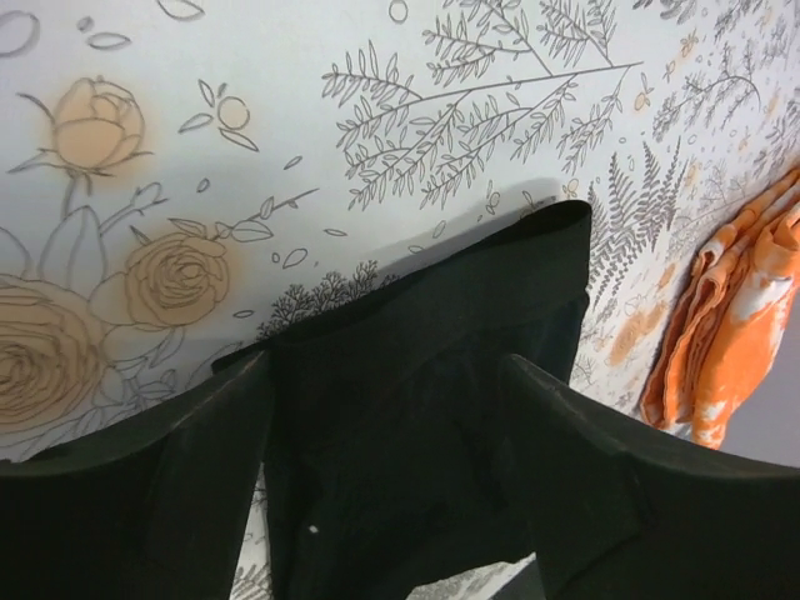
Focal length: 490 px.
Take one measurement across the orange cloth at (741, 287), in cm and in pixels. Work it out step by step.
Physical size ≈ 24.5 cm
Edge pixels: (690, 425), (782, 177)
Size in the image = √((782 − 690)² + (425 − 177)²) = 265 px
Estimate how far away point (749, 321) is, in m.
0.374
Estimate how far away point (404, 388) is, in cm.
18.9
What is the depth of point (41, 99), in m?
0.093
